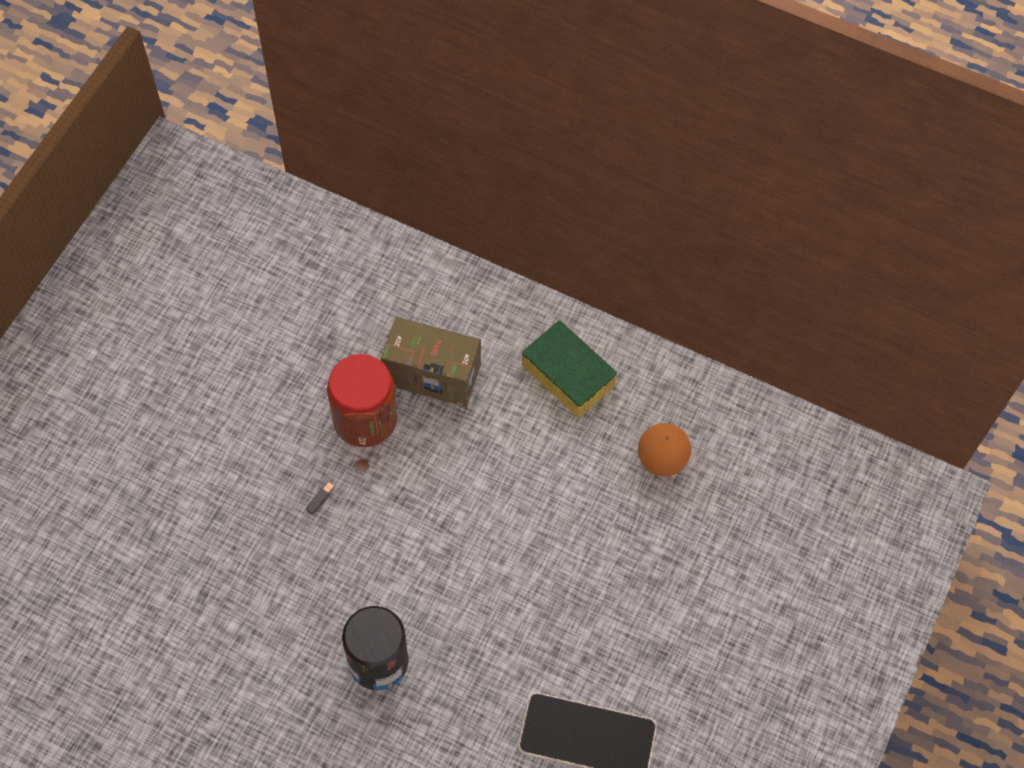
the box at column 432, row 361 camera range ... 7 feet
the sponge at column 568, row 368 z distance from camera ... 7 feet
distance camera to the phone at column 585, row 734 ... 7 feet
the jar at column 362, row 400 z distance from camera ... 7 feet
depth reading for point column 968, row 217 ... 7 feet
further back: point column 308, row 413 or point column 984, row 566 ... point column 984, row 566
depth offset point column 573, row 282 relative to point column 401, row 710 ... 3 feet
